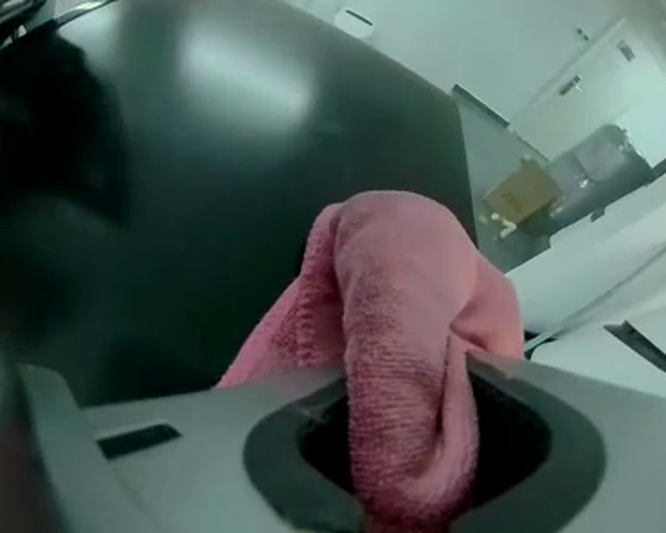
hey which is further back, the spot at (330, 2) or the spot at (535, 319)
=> The spot at (330, 2)
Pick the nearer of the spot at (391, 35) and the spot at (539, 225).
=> The spot at (539, 225)
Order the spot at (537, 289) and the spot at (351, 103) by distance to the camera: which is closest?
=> The spot at (351, 103)
